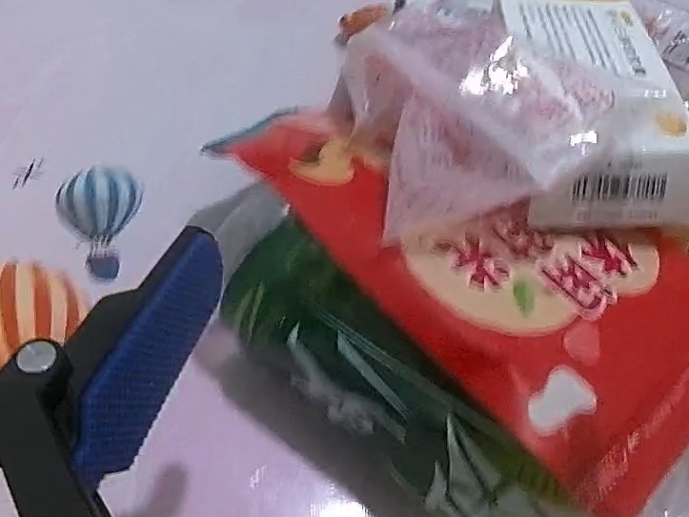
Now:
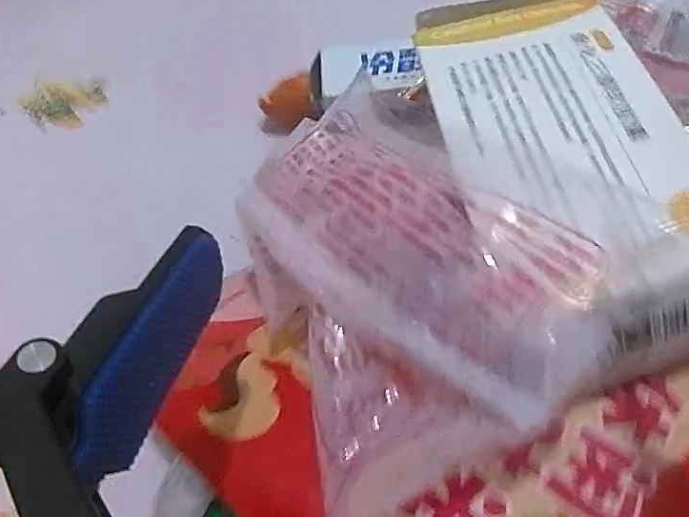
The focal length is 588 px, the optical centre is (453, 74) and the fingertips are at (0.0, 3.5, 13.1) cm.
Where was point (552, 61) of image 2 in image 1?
[590, 19]
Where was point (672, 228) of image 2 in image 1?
[654, 125]
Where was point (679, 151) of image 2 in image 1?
[667, 89]
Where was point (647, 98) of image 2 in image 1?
[651, 57]
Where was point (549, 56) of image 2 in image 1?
[589, 16]
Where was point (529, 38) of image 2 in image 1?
[577, 3]
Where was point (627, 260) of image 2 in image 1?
[623, 128]
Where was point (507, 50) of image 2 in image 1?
[561, 5]
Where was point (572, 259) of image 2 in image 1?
[593, 96]
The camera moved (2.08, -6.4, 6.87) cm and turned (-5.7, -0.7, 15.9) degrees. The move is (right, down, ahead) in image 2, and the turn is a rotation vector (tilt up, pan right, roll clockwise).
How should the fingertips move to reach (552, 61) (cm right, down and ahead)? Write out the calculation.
Same point in image 1: (590, 19)
Lens distortion: small
Without the rotation = (590, 19) rotated by (5.7, 0.7, -15.9) degrees = (571, -78)
Shift in y = -78 − 61 = -139 px
Pixels from centre = -78 − 74 = -152 px
Depth = (focal length × move down − pixels from centre × move ahead) / shift = (588 × (-6.4) − (-152) × 6.87) / (-139) = (-3763.2 − (-1044.24)) / (-139) = -2718.96 / (-139) = 19.6 cm
Right of the camera = (x − centre x) × depth / focal length = (552 − 453) × 19.6 / 588 = 3.3 cm
Down from the camera = (y − centre y) × depth / focal length = (61 − 74) × 19.6 / 588 = -0.4 cm
Offset = (right, down, depth) − fingertips = (3.3, -0.4, 19.6) − (0.0, 3.5, 13.1) = (3.3, -3.9, 6.5) cm
Would closing now pinch that exact spot? no
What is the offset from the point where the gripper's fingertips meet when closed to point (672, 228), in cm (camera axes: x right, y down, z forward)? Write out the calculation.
Same point in image 1: (654, 125)
Lens distortion: significant, but it mostly cancels in the depth
Without the rotation = (654, 125) rotated by (5.7, 0.7, -15.9) degrees = (660, 9)
Shift in y = 9 − 228 = -219 px
Pixels from centre = 9 − 74 = -65 px
Depth = (focal length × move down − pixels from centre × move ahead) / shift = (588 × (-6.4) − (-65) × 6.87) / (-219) = (-3763.2 − (-446.55)) / (-219) = -3316.65 / (-219) = 15.1 cm
Right of the camera ≈ 6.1 cm
Down from the camera ≈ 4.2 cm
Offset = (right, down, depth) − fingertips = (6.1, 4.2, 15.1) − (0.0, 3.5, 13.1) = (6.1, 0.7, 2.0) cm
Would closing now pinch that exact spot? no
